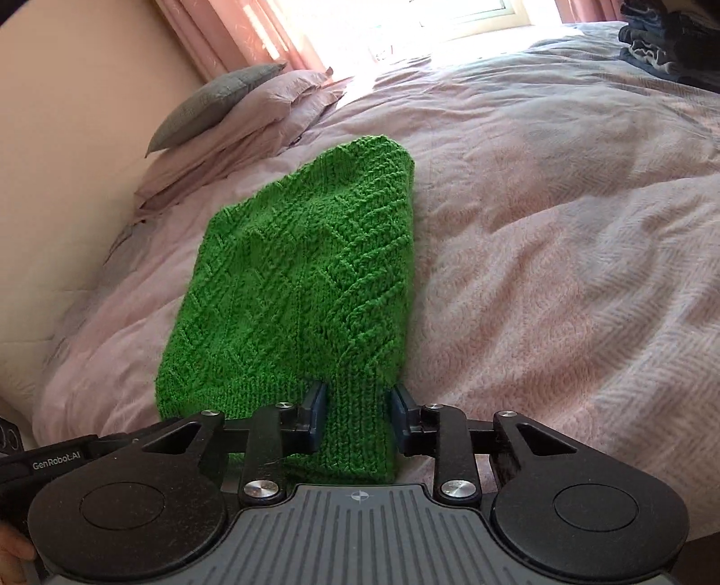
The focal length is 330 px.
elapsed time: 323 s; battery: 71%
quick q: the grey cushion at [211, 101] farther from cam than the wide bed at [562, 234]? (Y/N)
Y
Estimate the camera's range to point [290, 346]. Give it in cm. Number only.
16.3
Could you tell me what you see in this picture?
A black gripper is held up to a folded green knitted item on a bed with pale pink bedding, with pillows, pink curtains and a bright window behind it and a stack of dark folded clothes at the upper right.
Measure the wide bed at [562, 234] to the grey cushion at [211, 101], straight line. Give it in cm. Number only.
92.0
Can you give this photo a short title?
Green knitwear on a bed
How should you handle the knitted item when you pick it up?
Grip it gently through the folded layers and lift slowly so the yarn doesn't snag or the fold come undone.
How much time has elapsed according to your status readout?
323 seconds
